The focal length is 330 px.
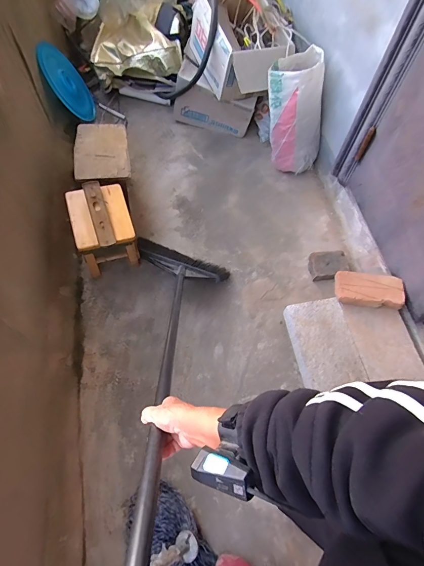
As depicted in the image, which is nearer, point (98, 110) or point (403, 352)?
point (403, 352)

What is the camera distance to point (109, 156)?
1.257m

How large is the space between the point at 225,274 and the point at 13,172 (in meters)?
0.801

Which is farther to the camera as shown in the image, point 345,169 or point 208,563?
point 345,169

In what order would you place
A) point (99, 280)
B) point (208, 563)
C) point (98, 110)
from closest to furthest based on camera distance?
point (208, 563) → point (99, 280) → point (98, 110)

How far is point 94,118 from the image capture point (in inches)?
65.05

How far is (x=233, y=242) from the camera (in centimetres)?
145.1

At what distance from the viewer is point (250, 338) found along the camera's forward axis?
1.273m

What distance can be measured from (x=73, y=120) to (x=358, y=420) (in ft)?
5.656

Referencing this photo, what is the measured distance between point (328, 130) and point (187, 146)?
2.196ft

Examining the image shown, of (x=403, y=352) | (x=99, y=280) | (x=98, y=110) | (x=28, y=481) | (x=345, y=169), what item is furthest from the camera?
(x=98, y=110)

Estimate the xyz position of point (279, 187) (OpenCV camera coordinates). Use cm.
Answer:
(32.5, -46.2, 159.4)

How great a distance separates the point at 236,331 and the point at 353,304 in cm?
44.6

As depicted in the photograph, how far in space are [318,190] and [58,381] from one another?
1413mm

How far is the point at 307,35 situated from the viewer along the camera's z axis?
4.832 ft

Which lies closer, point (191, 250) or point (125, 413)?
point (125, 413)

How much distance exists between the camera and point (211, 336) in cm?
125.4

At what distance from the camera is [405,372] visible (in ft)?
3.540

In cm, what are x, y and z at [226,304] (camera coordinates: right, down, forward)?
(5.9, 8.5, 129.6)

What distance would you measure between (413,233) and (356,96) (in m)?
0.586

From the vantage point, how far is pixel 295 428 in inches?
12.04

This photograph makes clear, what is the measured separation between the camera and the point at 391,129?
1.137 m

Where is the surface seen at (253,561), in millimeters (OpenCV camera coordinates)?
(125, 843, 996)
